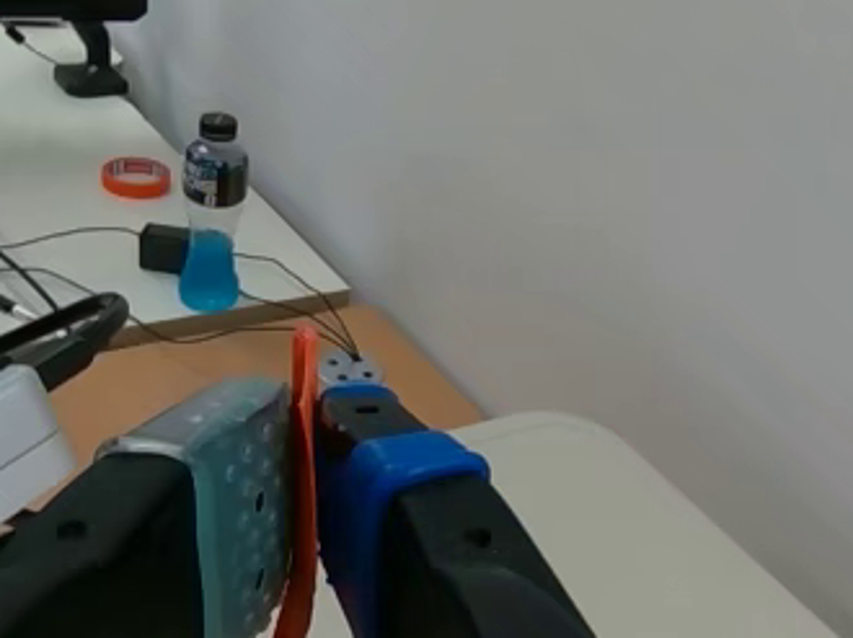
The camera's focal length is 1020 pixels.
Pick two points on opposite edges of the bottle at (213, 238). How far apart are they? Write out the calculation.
Actual span ≈ 22.4 cm
Endpoints: (212, 311), (217, 115)
Apparent span = √((217 − 212)² + (311 − 115)²) = 196 px
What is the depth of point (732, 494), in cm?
83.3
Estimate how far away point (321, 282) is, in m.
1.238
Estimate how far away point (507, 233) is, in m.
1.002
